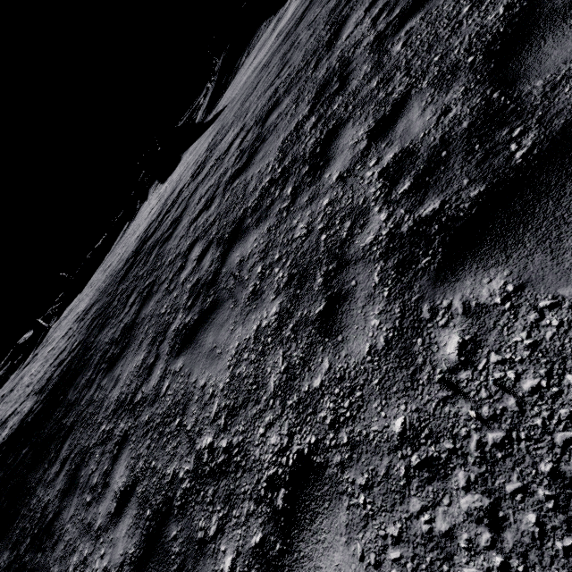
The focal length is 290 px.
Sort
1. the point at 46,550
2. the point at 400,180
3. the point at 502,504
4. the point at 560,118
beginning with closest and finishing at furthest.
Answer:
the point at 502,504 < the point at 560,118 < the point at 400,180 < the point at 46,550

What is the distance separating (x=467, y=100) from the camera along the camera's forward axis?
249cm

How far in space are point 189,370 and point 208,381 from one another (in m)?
0.68

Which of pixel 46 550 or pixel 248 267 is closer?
pixel 248 267

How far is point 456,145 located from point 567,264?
1.37 meters

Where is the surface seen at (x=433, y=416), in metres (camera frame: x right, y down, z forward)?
(0.83, 0.73, 1.60)

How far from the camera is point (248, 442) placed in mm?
2605

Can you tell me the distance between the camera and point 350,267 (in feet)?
8.59

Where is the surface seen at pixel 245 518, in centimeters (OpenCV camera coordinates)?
(-32, 184, 226)

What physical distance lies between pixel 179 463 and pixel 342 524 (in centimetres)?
231

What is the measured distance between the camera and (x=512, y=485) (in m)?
1.26

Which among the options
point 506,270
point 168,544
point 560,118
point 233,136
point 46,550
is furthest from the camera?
point 233,136

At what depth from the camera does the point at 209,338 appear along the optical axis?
13.3 ft

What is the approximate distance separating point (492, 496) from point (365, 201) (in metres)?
2.40

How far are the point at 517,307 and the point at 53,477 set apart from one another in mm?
9468

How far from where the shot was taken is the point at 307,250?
3240 millimetres

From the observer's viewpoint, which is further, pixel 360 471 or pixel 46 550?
pixel 46 550

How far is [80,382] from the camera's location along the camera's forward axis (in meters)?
8.99

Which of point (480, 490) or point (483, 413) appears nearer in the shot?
point (480, 490)

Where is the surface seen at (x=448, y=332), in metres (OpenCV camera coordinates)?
(1.00, 0.28, 1.76)

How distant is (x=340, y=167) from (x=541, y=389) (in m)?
2.98

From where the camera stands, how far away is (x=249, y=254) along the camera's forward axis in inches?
170

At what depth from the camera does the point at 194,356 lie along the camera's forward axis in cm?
417
